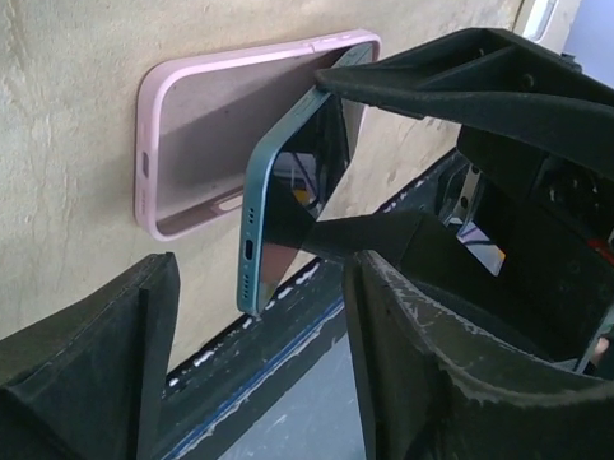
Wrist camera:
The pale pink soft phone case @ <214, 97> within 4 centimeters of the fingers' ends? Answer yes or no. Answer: No.
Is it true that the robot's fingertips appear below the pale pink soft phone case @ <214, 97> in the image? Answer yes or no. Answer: Yes.
